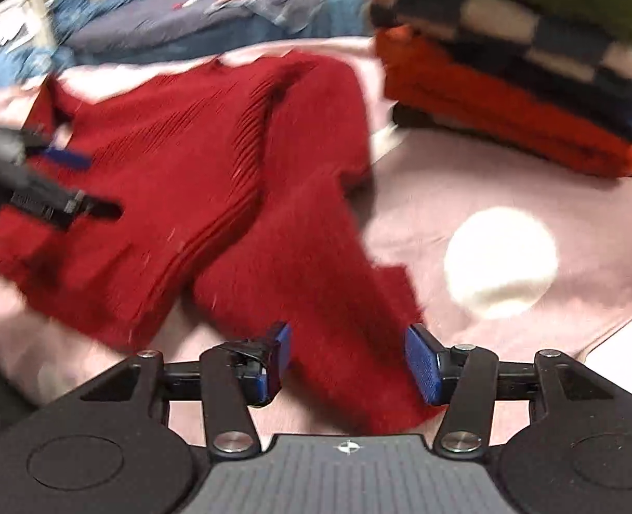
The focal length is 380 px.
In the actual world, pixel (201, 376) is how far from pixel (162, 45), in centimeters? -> Around 145.4 cm.
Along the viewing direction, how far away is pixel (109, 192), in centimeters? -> Close to 38.1 cm.
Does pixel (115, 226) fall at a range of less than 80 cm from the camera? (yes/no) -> yes
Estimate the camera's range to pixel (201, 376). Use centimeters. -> The depth is 8.3 cm.
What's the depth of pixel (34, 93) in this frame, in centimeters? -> Close to 78.3 cm.
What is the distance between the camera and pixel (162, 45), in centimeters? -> Pixel (162, 45) sits about 118.5 cm away.
